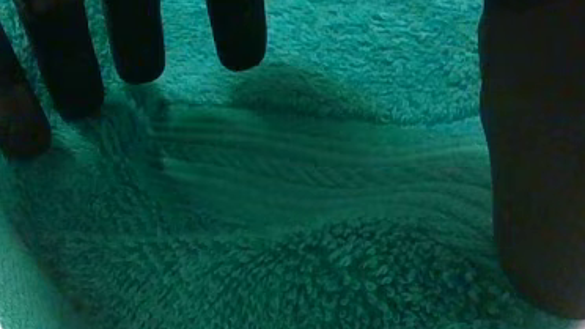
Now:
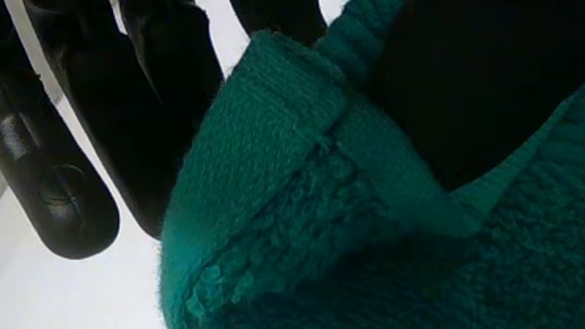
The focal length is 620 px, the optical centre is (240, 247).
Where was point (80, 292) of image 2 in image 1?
out of view
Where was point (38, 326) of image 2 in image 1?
out of view
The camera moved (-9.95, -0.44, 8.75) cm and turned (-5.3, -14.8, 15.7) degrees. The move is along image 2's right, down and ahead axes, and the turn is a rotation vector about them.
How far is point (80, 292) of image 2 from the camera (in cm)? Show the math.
Same point in image 1: out of view, so can't triangulate
Depth by eye ≈ 32.7 cm
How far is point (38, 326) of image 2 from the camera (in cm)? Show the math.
Same point in image 1: out of view, so can't triangulate
Depth by eye ≈ 35.8 cm
